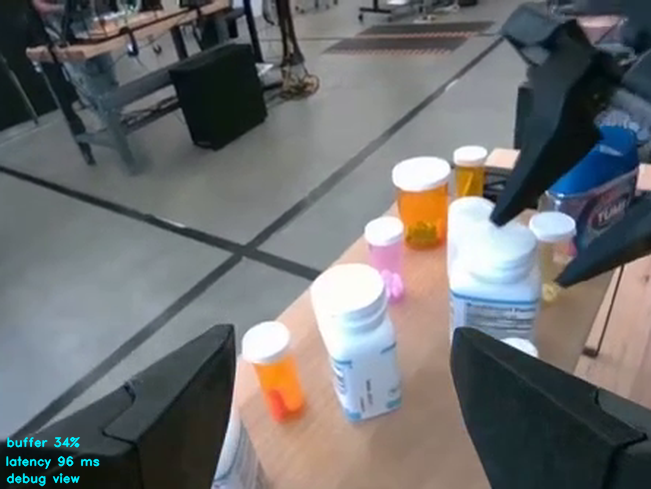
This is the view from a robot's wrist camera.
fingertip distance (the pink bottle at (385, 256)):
230 mm
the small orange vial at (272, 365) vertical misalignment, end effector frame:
down: 83 mm
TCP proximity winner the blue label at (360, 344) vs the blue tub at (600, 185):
the blue label
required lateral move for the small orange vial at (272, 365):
left
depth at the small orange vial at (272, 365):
260 mm
